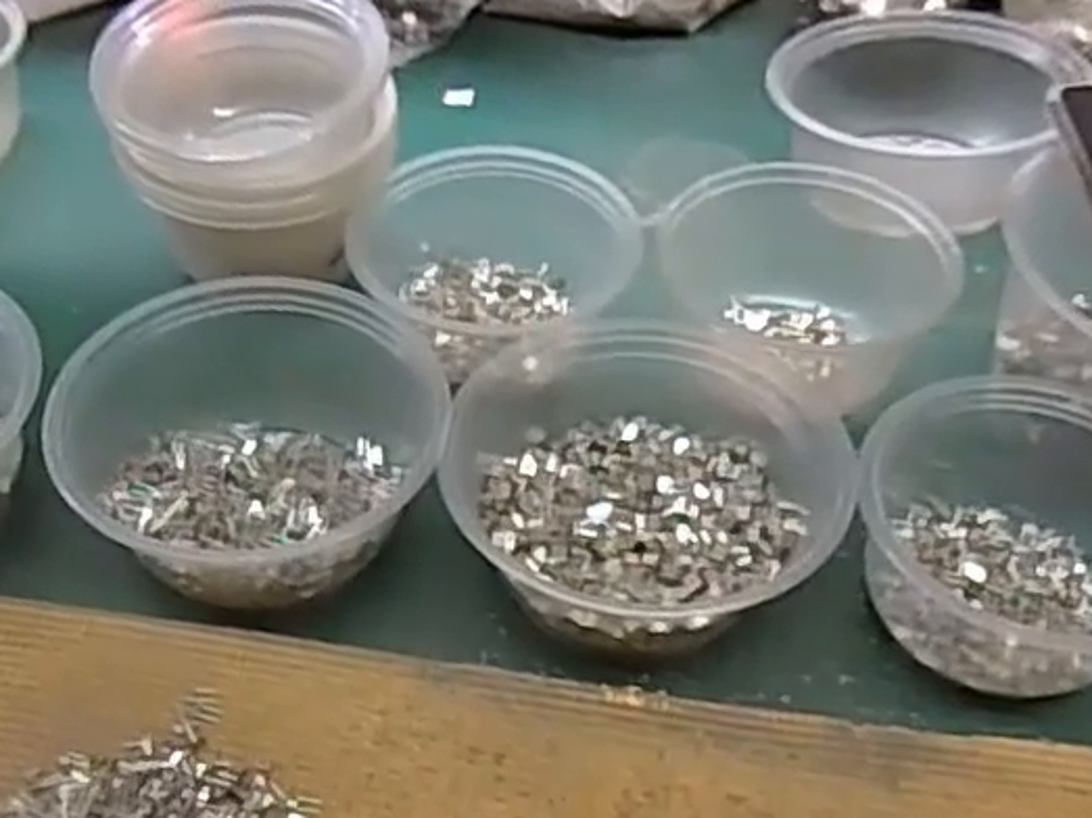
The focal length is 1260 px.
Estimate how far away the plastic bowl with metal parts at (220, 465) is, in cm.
45.7
